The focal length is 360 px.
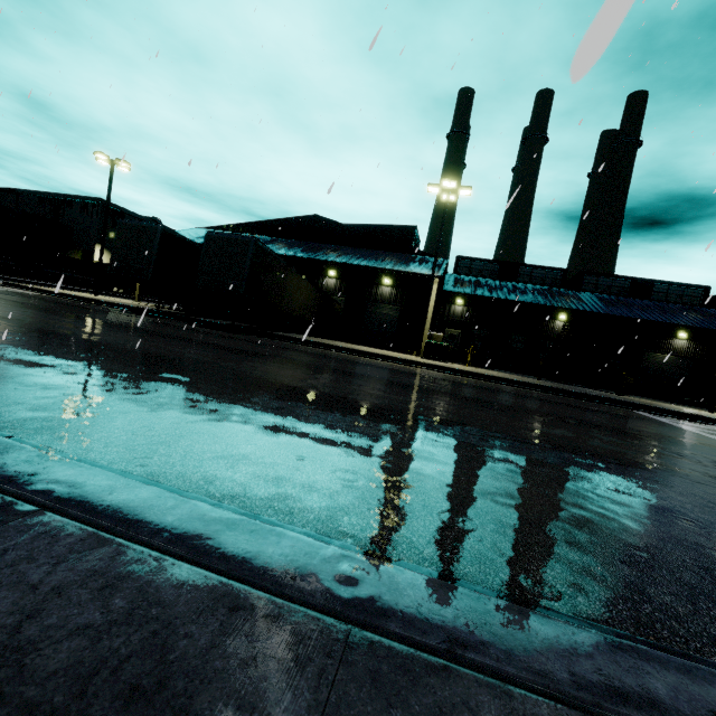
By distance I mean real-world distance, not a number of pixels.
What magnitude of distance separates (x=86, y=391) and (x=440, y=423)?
14.8ft

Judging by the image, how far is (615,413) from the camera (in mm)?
11797

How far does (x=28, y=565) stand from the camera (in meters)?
1.10

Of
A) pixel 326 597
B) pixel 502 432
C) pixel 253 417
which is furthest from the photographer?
pixel 502 432

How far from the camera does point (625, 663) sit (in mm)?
1106

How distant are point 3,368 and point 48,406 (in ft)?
5.47

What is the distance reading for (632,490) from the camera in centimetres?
383

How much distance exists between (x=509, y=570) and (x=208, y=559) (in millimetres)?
1627

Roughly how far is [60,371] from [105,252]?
77.0 m

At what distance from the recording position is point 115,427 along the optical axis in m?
3.00

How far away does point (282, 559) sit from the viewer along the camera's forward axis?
1299 mm

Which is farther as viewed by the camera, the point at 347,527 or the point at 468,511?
the point at 468,511

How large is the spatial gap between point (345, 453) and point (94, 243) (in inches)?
3092

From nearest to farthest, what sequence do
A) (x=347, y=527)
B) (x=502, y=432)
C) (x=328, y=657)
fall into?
(x=328, y=657)
(x=347, y=527)
(x=502, y=432)

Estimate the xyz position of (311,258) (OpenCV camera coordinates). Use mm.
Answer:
(-3335, -7113, 25719)

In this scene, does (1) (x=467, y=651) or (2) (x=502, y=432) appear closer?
(1) (x=467, y=651)

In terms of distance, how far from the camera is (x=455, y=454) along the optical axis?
397 cm

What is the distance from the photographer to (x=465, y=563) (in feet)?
6.49

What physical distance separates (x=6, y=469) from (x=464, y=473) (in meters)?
3.21

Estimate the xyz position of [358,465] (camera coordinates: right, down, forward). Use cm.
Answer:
(0, 94, 312)

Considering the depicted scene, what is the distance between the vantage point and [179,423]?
3.38 metres

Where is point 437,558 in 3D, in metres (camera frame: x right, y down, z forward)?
(0.44, 1.11, 1.97)
